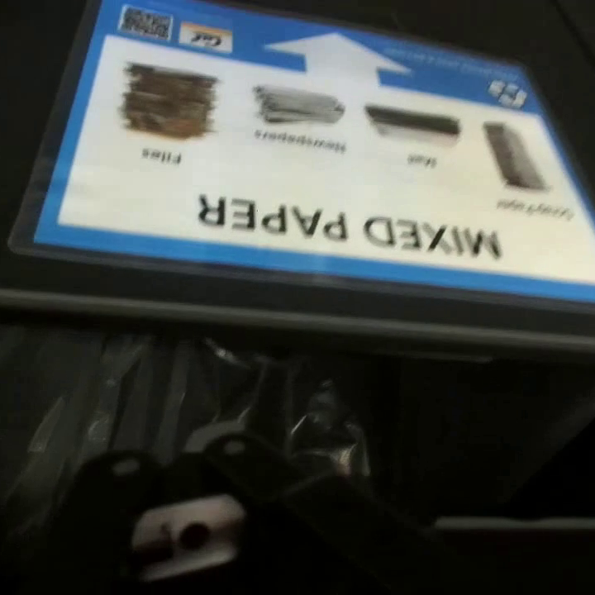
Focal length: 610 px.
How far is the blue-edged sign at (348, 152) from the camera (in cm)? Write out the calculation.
Physical size ~ 27.4 cm
Endpoints: (68, 117), (578, 181)
Size in the image = sqrt((578 - 68)**2 + (181 - 117)**2) = 514 px
Distance = focal length * physical size / size in the image = 610 * 27.4 / 514 = 32.5 cm
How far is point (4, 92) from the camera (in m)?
0.269
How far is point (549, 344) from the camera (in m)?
0.273
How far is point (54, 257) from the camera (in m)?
0.225
